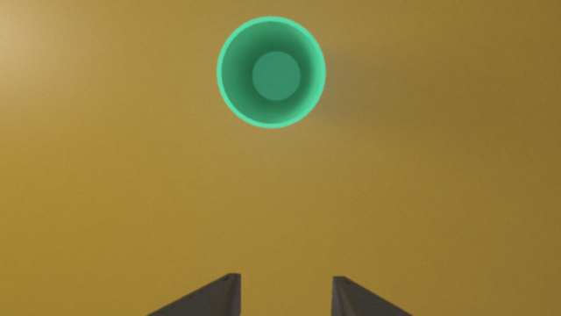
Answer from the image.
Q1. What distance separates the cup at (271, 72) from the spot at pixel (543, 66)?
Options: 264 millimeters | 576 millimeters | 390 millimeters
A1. 264 millimeters

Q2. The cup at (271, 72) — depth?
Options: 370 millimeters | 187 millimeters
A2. 370 millimeters

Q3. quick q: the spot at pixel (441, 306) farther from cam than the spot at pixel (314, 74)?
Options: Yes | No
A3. Yes

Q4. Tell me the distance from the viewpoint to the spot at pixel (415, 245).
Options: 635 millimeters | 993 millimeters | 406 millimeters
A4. 406 millimeters

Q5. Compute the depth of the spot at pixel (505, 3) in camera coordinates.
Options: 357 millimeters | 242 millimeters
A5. 357 millimeters

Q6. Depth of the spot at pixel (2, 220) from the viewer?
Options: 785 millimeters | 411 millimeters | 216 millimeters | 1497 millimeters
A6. 411 millimeters

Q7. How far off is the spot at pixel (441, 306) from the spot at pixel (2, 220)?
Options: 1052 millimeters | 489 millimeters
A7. 489 millimeters

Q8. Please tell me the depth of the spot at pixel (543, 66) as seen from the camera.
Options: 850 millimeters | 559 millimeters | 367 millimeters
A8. 367 millimeters

